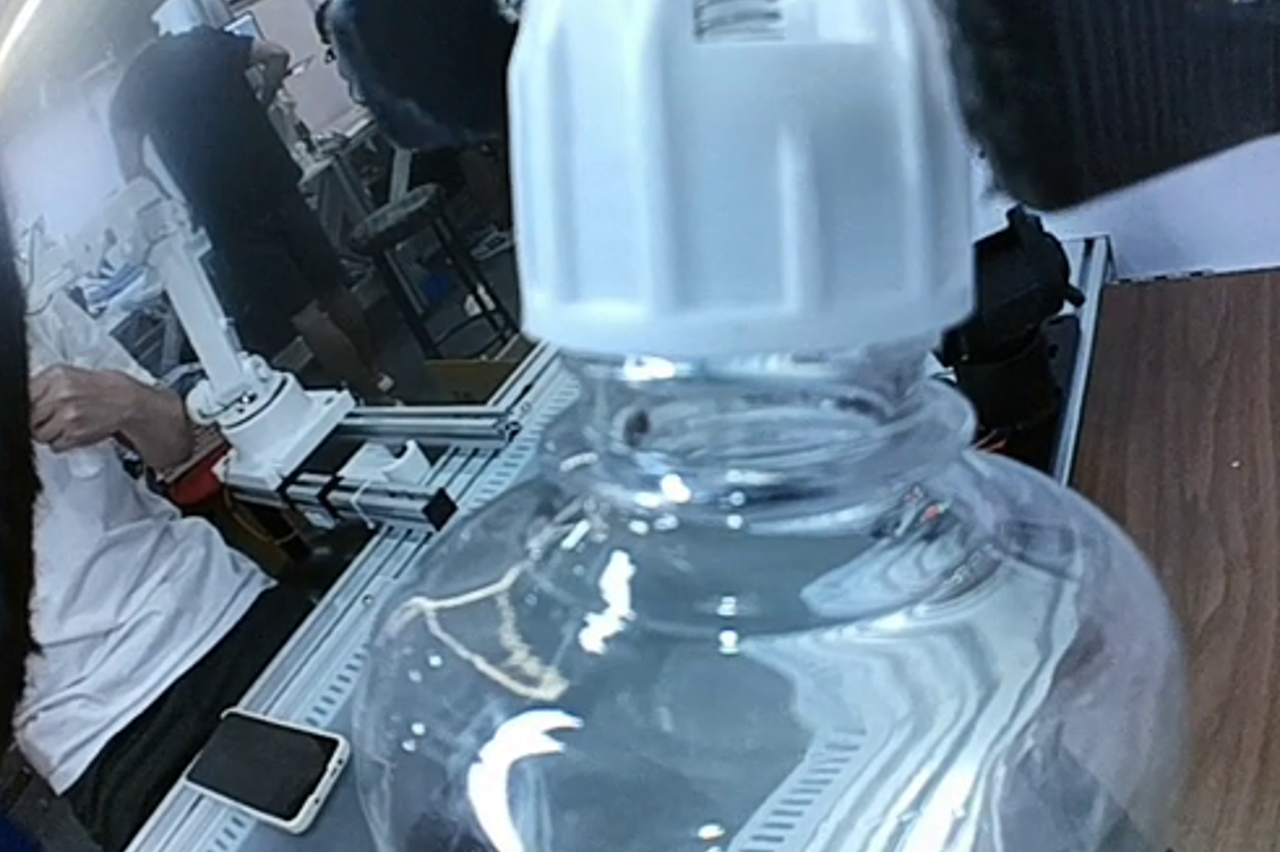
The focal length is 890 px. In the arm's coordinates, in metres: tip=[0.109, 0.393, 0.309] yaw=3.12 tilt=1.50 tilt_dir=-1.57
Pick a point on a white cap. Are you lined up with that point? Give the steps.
White cap: pixel (741, 157)
Where the gripper would land if it went straight down: below the image
Error right in the image ≈ 0.024 m
Error up in the image ≈ -0.005 m, ignoring height (the point only appears above the landing spot because of the viewpoint)
Image right, in the arm's axes = (cos(yaw), sin(yaw)) = (cos(3.12), sin(3.12)) = (-1.000, 0.022)
Image up, in the arm's axes = (-sin(yaw), cos(yaw)) = (-0.022, -1.000)
Move = error right × image right + error up × image up = 0.024 × (-1.000, 0.022) + (-0.005) × (-0.022, -1.000) = (-0.024, 0.006) m
New position = tip + move = (0.109, 0.393) + (-0.024, 0.006) = (0.085, 0.399) m
Length of the move = √((-0.024)² + 0.006²) = 0.025 m
Lined up (within 0.02 m)? 0.025 ≥ 0.02, so no
